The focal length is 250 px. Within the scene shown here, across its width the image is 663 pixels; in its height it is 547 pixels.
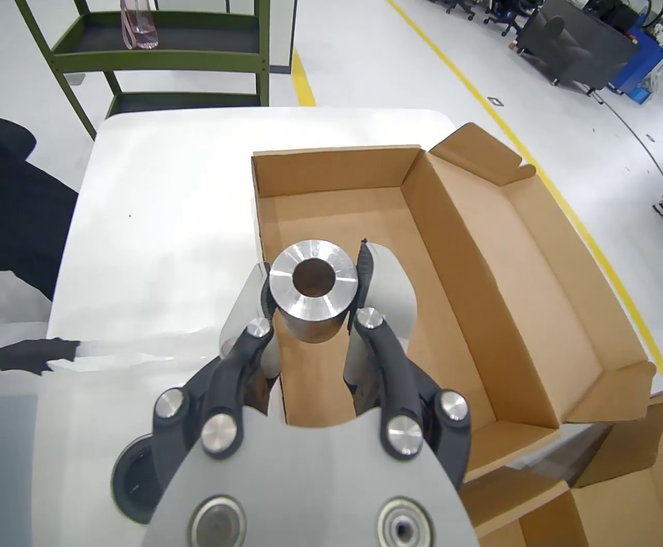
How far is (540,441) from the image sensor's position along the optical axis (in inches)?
6.77

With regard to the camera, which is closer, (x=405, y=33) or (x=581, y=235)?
(x=581, y=235)

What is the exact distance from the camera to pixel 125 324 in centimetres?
23.8

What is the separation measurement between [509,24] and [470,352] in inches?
172.76

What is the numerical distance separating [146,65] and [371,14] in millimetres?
2496

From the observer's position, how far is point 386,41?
76.59 inches

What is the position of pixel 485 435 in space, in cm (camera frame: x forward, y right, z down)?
(20.9, 14.5, 15.3)

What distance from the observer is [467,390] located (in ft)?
0.80

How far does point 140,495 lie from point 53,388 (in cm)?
15.0

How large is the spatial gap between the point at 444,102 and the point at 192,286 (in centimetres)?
200.2

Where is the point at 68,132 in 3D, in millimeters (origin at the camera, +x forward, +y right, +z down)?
(1128, -1258, -651)

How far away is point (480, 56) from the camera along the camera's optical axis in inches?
83.37

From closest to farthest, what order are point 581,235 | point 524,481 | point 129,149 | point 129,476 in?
1. point 129,476
2. point 524,481
3. point 129,149
4. point 581,235

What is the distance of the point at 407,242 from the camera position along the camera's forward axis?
31.5 cm

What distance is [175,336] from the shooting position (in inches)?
9.40

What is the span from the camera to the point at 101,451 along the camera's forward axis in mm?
191

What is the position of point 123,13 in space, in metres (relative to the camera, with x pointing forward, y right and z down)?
(0.692, -0.631, -0.794)

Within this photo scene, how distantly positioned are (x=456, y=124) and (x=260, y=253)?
5.786ft

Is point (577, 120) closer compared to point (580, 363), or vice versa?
point (580, 363)

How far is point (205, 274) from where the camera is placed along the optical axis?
10.65 inches

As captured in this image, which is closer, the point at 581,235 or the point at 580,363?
the point at 580,363

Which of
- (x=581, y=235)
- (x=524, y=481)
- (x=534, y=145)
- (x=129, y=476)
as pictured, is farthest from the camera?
(x=534, y=145)

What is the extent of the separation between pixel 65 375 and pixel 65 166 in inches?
53.28
